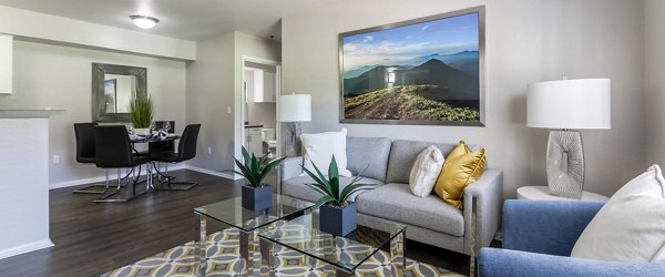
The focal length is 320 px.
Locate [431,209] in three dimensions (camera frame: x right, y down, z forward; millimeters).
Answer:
(647, 466, 2107)

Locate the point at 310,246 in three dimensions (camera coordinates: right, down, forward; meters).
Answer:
(-0.10, 0.52, 1.55)

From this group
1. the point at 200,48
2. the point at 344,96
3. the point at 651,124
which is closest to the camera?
the point at 651,124

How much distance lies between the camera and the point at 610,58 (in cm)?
219

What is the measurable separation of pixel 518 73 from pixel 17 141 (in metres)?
3.73

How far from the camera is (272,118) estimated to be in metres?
7.96

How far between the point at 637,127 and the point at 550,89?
769 millimetres

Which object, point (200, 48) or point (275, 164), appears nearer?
point (275, 164)

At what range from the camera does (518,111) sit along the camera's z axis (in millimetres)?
2541

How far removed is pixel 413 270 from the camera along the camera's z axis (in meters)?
2.06

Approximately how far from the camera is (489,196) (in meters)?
2.07

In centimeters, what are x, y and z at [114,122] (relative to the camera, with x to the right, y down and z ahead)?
(-336, -25, 499)

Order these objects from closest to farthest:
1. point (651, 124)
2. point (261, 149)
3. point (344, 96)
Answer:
point (651, 124) → point (344, 96) → point (261, 149)

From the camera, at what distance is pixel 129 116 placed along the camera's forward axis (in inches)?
201

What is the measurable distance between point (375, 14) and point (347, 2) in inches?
16.4

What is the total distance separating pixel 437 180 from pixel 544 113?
79 centimetres

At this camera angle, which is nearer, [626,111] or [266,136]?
[626,111]

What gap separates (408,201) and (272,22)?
131 inches

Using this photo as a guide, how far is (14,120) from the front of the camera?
2.28 meters

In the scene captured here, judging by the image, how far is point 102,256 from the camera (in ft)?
7.45

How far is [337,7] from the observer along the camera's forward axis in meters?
3.62

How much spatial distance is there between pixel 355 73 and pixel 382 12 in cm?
66

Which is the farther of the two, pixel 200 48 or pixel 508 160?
pixel 200 48
